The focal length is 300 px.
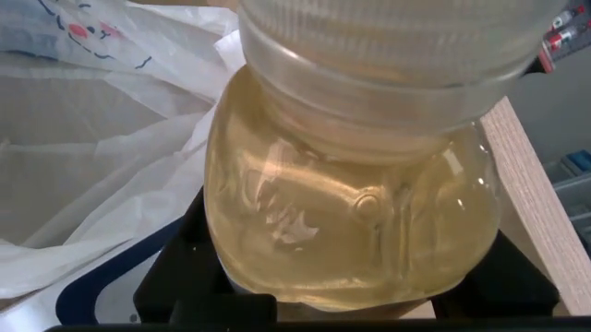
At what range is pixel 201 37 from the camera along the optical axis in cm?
28.3

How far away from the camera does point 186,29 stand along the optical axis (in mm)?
277

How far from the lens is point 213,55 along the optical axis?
11.50 inches

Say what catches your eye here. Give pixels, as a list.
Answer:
- bag (102,137)
- bottle (350,212)
